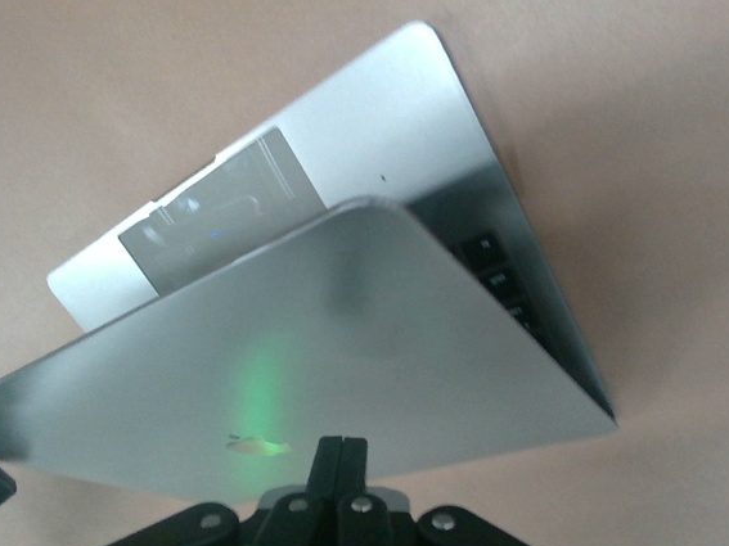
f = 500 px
Which one's nearer, the spot at 48,229 or the spot at 549,53? -> the spot at 549,53
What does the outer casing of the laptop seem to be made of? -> Smooth silvery-grey metal
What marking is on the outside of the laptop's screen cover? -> A shiny apple-shaped logo
am i right that the spot at 522,362 is further from camera than the spot at 274,27
(yes/no) -> no
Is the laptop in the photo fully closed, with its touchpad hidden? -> No, the laptop is partly open and its touchpad can be seen.
